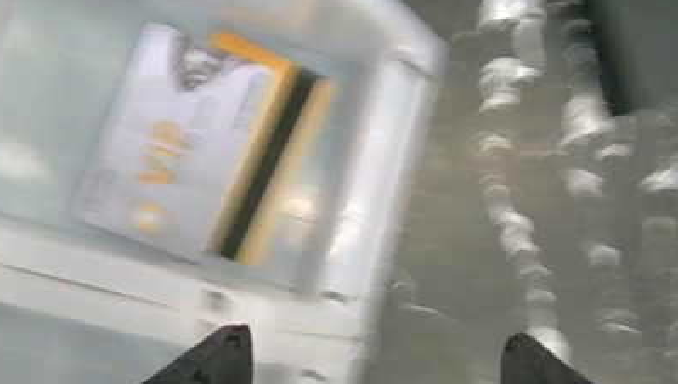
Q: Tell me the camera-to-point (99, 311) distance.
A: Looks like 0.235 m.
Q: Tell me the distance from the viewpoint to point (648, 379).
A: 0.339 m from the camera.
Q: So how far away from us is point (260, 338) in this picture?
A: The depth is 0.260 m.
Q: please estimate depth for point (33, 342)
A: Close to 0.301 m.
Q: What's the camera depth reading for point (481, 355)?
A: Depth: 0.328 m.
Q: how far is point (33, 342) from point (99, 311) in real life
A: Close to 0.086 m.
